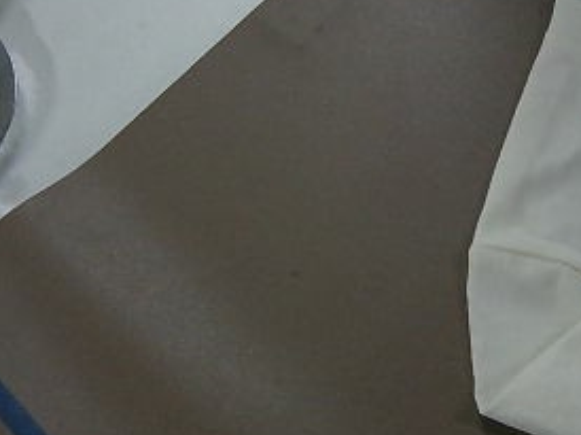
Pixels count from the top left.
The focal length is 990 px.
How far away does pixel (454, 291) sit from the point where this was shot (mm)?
402 mm

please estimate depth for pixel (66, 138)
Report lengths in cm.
60.8 cm

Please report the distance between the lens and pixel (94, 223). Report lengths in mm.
456 mm

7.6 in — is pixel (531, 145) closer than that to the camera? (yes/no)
no

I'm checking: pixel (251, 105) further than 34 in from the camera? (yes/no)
no

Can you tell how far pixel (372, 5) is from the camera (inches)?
18.4 in

